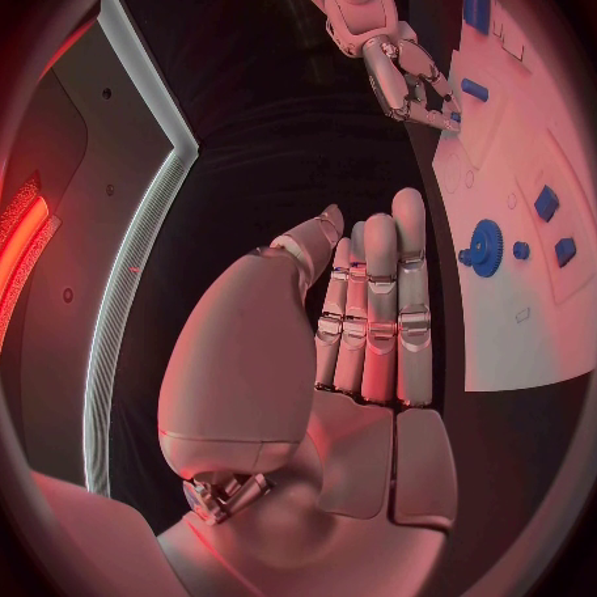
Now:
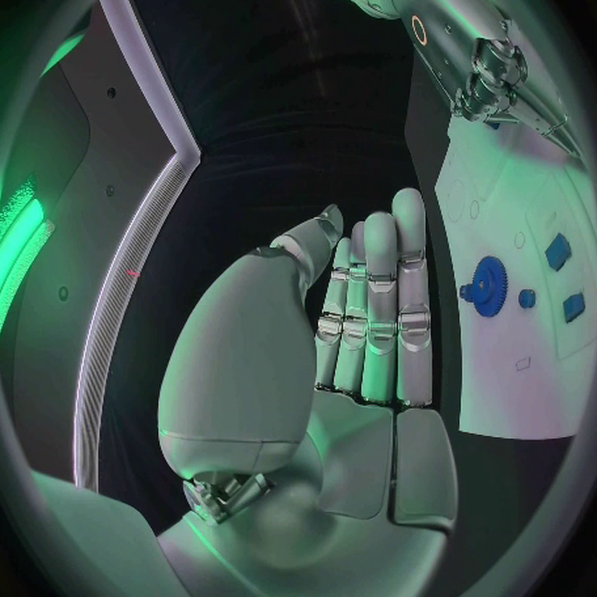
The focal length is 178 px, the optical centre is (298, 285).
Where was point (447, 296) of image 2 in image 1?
[447, 264]
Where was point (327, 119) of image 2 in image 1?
[325, 105]
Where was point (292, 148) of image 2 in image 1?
[290, 136]
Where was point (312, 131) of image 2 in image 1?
[309, 118]
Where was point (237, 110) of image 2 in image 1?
[234, 102]
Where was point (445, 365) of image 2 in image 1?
[449, 331]
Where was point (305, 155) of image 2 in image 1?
[304, 141]
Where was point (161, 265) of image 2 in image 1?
[164, 260]
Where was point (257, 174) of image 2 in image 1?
[256, 163]
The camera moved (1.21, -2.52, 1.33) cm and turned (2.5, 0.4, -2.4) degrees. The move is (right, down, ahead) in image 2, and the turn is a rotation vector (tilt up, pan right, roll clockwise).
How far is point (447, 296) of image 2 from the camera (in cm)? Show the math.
Same point in image 1: (447, 264)
Lens distortion: too large to triangulate
Depth ≈ 27.5 cm
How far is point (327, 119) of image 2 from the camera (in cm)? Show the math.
Same point in image 1: (325, 105)
Lens distortion: too large to triangulate
Depth ≈ 80.9 cm
